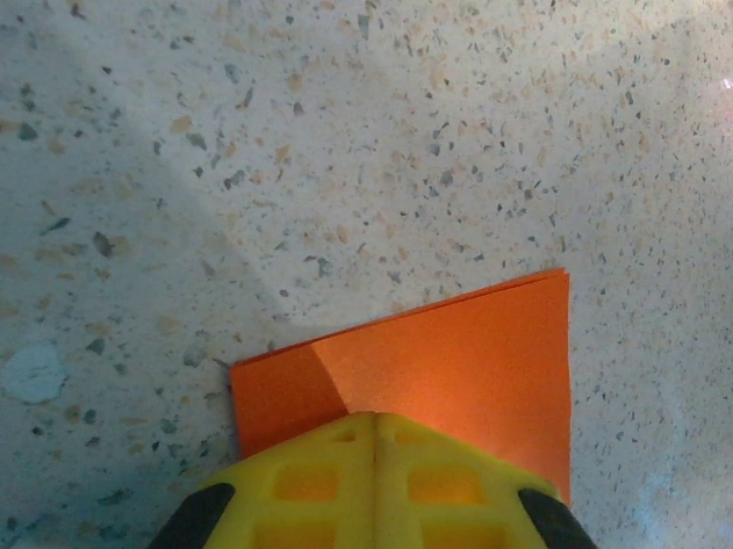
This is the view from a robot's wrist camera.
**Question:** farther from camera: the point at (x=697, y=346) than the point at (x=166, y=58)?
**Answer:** yep

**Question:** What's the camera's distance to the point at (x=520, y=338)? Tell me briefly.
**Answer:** Somewhere near 4.8 inches.

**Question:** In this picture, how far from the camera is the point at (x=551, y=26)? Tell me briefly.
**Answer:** Roughly 4.6 inches from the viewpoint.

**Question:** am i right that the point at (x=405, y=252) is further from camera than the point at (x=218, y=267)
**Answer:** yep

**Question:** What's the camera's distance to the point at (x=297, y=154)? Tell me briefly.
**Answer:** It's about 3.2 inches away.

